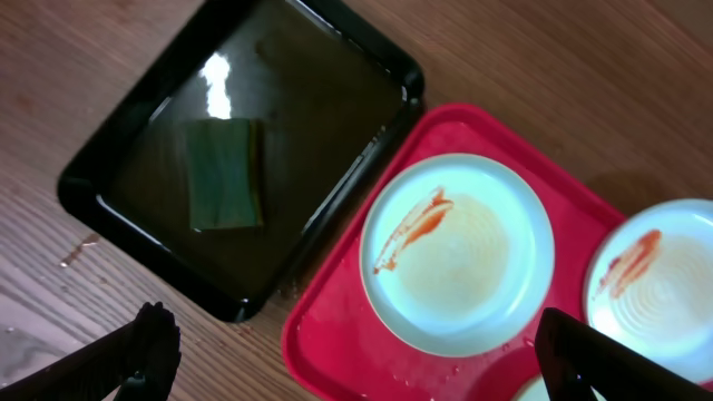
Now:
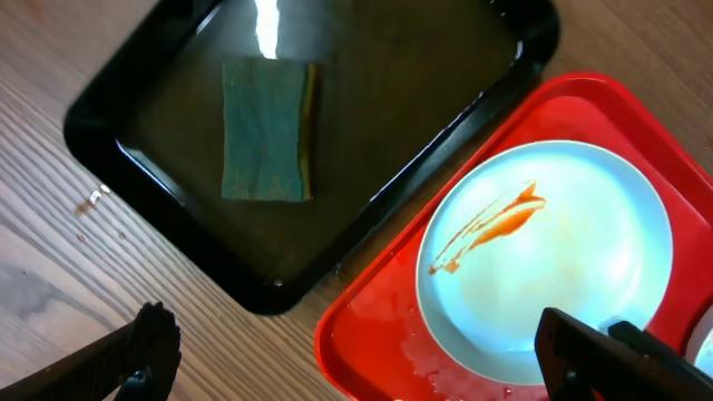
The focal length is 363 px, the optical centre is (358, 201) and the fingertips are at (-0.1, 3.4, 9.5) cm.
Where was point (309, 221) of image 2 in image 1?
[263, 242]
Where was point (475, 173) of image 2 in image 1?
[393, 186]
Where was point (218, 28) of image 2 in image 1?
[178, 103]
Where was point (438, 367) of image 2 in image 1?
[393, 356]
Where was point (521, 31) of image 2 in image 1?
[402, 80]
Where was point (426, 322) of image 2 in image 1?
[378, 316]
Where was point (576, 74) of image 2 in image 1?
[448, 105]
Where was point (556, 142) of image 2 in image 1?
[448, 155]
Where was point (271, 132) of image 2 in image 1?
[226, 174]
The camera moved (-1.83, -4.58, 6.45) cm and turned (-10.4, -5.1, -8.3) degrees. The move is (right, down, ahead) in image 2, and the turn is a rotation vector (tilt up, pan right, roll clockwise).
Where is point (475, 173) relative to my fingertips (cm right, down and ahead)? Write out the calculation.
In image 1: (393, 186)
Lens distortion: small
Without the rotation = (393, 186) rotated by (10.4, 5.1, 8.3) degrees = (434, 126)
Parallax in y = 126 - 173 = -47 px
Pixels from centre = 126 - 201 = -75 px
Depth = (focal length * move down - pixels from centre * move ahead) / parallax = (363 * (-4.58) - (-75) * 6.45) / (-47) = (-1662.54 - (-483.75)) / (-47) = -1178.79 / (-47) = 25.1 cm
Right of the camera = (x - centre x) * depth / focal length = (475 - 358) * 25.1 / 363 = 8.1 cm
Down from the camera = (y - centre y) * depth / focal length = (173 - 201) * 25.1 / 363 = -1.9 cm
From the fingertips = (right, down, depth) - fingertips = (8.1, -1.9, 25.1) - (-0.1, 3.4, 9.5) = (8.2, -5.3, 15.6) cm
Between the fingers? no
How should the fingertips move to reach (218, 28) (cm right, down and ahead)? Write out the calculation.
In image 1: (178, 103)
Lens distortion: small, but there's too little parallax to triangulate reliably
Depth by eye: about 24.3 cm
Right of the camera = (x - centre x) * depth / focal length = (218 - 358) * 24.3 / 363 = -9.4 cm
Down from the camera = (y - centre y) * depth / focal length = (28 - 201) * 24.3 / 363 = -11.6 cm
From the fingertips = (right, down, depth) - fingertips = (-9.4, -11.6, 24.3) - (-0.1, 3.4, 9.5) = (-9.3, -15.0, 14.8) cm
Between the fingers? no
